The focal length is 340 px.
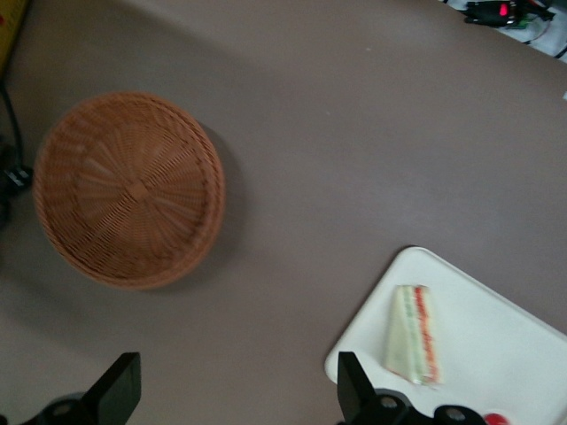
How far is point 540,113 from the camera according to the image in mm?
508

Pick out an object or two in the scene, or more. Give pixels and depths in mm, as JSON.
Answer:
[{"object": "tray", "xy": [495, 328], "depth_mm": 539}, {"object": "sandwich", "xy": [413, 336], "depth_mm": 542}, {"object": "whole basket", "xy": [128, 189], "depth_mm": 534}]

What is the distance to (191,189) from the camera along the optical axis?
0.529m

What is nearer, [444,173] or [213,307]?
[444,173]

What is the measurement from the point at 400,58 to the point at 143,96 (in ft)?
1.244

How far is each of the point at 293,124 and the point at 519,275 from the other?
0.422m

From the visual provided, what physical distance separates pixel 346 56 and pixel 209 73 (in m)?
0.212

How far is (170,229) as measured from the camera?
53.7 centimetres

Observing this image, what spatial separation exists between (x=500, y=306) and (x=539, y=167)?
221 mm

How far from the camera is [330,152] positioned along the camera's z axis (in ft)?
1.745

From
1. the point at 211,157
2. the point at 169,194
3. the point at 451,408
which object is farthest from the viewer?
the point at 169,194

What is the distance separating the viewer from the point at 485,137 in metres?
0.516

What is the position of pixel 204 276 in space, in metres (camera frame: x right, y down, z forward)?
(-0.133, 0.097, 0.560)

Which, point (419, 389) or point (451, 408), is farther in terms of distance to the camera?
point (419, 389)

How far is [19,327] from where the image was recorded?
587 millimetres

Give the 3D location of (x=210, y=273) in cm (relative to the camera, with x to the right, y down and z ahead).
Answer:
(-12.3, 9.1, 55.9)

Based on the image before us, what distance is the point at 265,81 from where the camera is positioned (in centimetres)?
52.8

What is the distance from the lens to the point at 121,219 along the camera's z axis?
1.773 ft
